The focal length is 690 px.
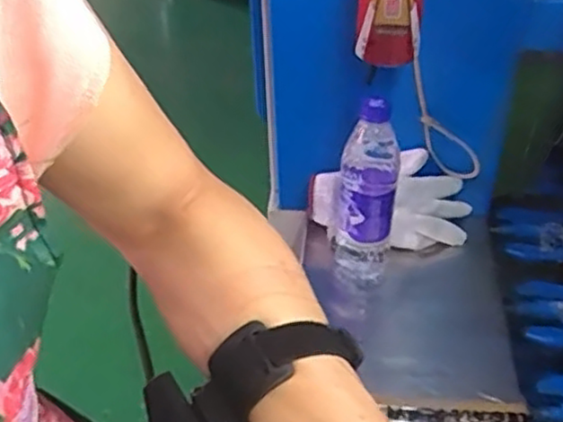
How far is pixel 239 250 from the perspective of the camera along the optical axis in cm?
36.9

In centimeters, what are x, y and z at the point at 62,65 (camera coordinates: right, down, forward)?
(-8.2, -5.5, 26.4)

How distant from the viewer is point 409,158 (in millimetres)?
827

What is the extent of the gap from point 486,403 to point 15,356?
552 millimetres

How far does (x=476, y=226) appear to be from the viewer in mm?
873

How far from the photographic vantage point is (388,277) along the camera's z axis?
0.843 m

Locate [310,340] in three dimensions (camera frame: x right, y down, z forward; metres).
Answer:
(0.015, 0.064, 0.346)

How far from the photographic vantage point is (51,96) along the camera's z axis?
10.62 inches

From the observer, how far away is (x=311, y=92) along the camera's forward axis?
80.7cm

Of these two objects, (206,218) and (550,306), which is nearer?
(206,218)

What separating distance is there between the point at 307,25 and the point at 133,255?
0.447 metres

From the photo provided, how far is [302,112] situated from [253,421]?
54.0 centimetres

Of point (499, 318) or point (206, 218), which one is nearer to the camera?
point (206, 218)

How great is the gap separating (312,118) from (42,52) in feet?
1.894

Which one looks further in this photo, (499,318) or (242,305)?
(499,318)

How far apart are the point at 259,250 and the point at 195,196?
0.155ft

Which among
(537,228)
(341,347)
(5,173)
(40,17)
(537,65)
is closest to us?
(5,173)

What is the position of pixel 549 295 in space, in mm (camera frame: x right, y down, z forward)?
(322, 102, 818)

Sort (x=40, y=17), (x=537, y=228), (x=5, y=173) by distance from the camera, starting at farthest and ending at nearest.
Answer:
1. (x=537, y=228)
2. (x=40, y=17)
3. (x=5, y=173)

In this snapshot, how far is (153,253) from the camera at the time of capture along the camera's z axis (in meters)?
0.388

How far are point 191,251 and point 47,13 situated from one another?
158 mm

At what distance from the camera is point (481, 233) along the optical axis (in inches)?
34.44

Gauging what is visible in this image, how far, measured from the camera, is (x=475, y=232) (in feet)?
2.843
